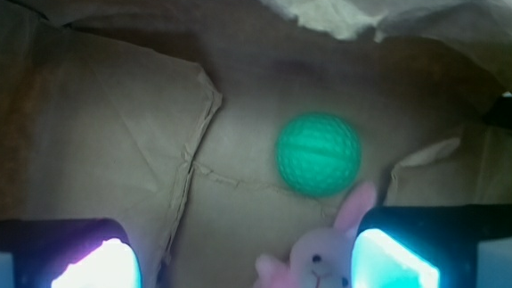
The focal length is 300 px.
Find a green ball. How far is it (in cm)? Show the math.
Position in the image: (317, 153)
Opposite edges: (275, 155), (361, 155)
Apparent size = 361 - 275 = 86 px
Real size ~ 3.5 cm
Depth = focal length * real size / apparent size = 300 * 3.5 / 86 = 12.2 cm
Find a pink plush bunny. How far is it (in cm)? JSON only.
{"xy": [312, 281], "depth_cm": 12.3}
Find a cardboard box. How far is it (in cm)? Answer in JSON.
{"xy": [94, 139], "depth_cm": 15.8}
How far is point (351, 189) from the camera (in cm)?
14.4
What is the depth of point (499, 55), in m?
0.08
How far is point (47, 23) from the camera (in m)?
0.14
